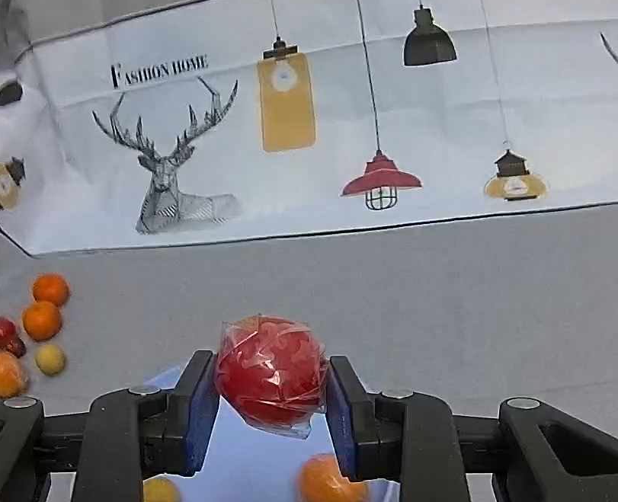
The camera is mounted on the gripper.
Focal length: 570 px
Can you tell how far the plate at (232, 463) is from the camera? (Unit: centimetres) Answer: 34.1 centimetres
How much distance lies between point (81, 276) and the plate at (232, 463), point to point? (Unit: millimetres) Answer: 314 millimetres
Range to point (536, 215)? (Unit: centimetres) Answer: 49.7 centimetres
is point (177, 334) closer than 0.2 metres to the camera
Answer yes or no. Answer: No
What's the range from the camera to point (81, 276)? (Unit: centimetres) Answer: 56.6 centimetres
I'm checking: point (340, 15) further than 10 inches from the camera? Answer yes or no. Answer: Yes
